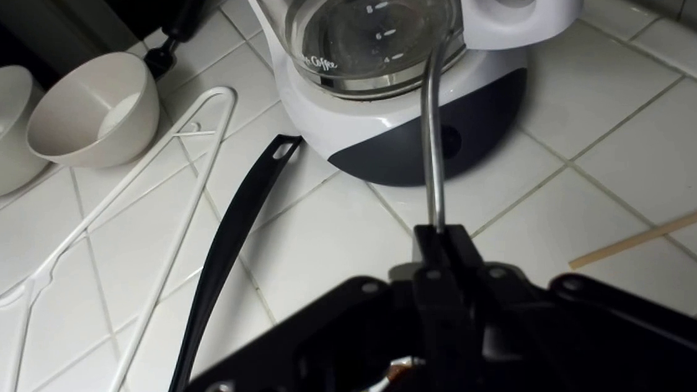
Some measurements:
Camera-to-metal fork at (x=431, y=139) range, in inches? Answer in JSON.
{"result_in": 7.0}
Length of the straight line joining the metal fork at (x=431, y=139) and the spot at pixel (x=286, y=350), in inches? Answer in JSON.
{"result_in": 4.3}
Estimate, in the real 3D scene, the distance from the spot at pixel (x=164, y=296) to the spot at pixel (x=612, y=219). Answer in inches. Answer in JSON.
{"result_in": 12.5}
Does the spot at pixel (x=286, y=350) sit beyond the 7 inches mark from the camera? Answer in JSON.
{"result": false}
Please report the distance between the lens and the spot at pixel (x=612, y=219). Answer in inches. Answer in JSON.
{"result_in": 10.7}
